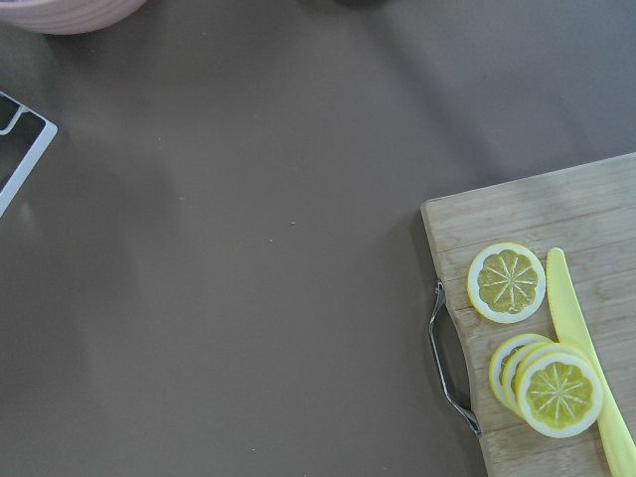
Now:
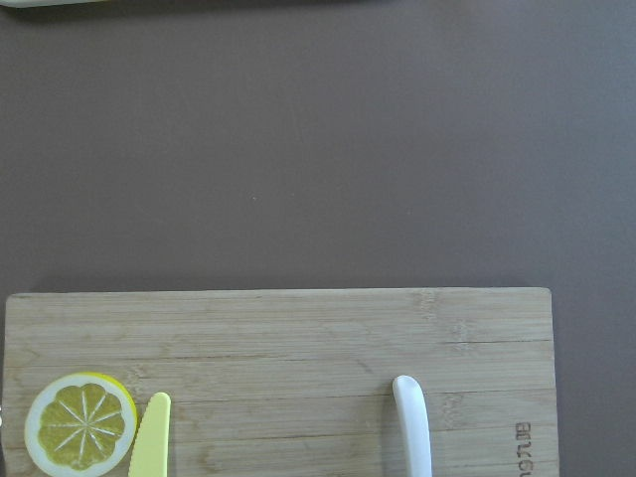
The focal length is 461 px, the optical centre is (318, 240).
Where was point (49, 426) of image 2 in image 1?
[485, 286]
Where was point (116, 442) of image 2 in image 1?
[535, 289]
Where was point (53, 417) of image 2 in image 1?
[486, 279]
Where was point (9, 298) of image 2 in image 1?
[426, 203]
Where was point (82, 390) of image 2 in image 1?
[500, 256]
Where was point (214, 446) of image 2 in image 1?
[602, 280]
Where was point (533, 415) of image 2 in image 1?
out of view
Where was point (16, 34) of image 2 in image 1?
[356, 17]
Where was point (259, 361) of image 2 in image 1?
[617, 211]
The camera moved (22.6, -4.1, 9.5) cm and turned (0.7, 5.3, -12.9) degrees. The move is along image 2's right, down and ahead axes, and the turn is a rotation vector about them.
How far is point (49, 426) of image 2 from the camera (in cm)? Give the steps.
Match in image 1: (485, 286)
Lens distortion: small
With the camera's turn undone = (485, 286) rotated by (-0.7, -5.3, 12.9) degrees = (424, 321)
Disparity in x = 424 - 49 = 375 px
Pixels from centre = 424 - 318 = 106 px
Depth = (focal length * move right - pixels from centre * move ahead) / disparity = (461 * 22.6 - 106 * 9.5) / 375 = (10418.6 - 1007) / 375 = 9411.6 / 375 = 25.1 cm
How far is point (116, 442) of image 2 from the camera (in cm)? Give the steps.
Match in image 1: (535, 289)
Lens distortion: small
With the camera's turn undone = (535, 289) rotated by (-0.7, -5.3, 12.9) degrees = (469, 334)
Disparity in x = 469 - 116 = 353 px
Pixels from centre = 469 - 318 = 151 px
Depth = (focal length * move right - pixels from centre * move ahead) / disparity = (461 * 22.6 - 151 * 9.5) / 353 = (10418.6 - 1434.5) / 353 = 8984.1 / 353 = 25.5 cm
